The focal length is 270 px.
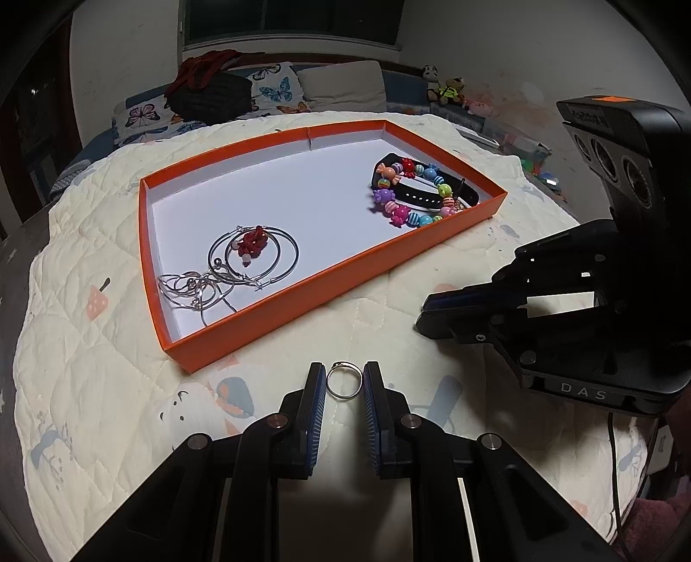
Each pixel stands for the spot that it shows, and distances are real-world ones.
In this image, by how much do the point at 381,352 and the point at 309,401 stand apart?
2.24 inches

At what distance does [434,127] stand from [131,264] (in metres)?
0.538

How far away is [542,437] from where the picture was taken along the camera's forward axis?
0.109 meters

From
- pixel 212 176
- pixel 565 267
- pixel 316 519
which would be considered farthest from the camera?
pixel 212 176

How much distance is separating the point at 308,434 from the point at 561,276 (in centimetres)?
14.4

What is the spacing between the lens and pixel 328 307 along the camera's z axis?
152 millimetres

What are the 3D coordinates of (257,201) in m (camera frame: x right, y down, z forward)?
(-0.073, -0.082, 0.199)

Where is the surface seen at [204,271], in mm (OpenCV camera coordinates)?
(-92, -19, 154)

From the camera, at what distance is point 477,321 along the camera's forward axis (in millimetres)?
119

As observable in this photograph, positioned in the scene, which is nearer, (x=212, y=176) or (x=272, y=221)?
(x=272, y=221)

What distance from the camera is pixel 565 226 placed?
279 mm

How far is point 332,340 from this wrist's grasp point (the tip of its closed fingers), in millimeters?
18

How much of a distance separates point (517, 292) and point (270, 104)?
1.605 m

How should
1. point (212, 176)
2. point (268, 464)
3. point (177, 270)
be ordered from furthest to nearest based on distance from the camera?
point (212, 176), point (177, 270), point (268, 464)

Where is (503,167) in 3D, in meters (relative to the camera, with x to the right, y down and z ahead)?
(0.256, -0.217, 0.338)

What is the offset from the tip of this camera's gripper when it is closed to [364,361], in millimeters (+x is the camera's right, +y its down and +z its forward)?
(9, -4, 3)

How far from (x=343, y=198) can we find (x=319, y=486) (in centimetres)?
20.3

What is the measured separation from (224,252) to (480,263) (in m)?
0.188

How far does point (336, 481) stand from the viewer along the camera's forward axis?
9.5 centimetres

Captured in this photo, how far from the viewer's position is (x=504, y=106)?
127.0cm

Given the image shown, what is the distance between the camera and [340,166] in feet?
0.809

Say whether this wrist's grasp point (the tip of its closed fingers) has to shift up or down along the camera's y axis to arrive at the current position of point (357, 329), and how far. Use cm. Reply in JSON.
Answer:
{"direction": "up", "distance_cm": 1.9}

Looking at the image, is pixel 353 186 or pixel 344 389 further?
pixel 353 186

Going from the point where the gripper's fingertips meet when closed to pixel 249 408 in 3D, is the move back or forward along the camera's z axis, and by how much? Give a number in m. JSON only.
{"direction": "back", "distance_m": 0.019}

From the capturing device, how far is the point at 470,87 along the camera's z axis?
140.2cm

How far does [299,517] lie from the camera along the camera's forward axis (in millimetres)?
83

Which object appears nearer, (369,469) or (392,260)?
(369,469)
